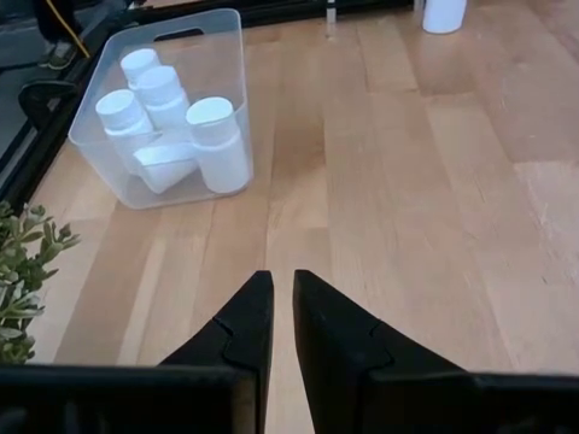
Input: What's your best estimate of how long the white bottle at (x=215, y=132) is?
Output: 7.9 centimetres
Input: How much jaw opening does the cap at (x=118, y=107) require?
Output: 3.4 centimetres
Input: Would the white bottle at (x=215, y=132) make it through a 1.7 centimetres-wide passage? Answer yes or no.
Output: no
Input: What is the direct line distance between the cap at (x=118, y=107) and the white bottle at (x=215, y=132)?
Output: 9.5 centimetres
